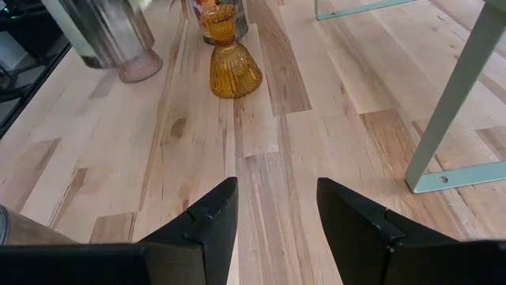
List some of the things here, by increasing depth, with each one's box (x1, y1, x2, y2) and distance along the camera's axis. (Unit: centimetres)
1. silver metal can: [42, 0, 154, 68], 25.3 cm
2. amber glass candle holder: [201, 5, 262, 98], 30.6 cm

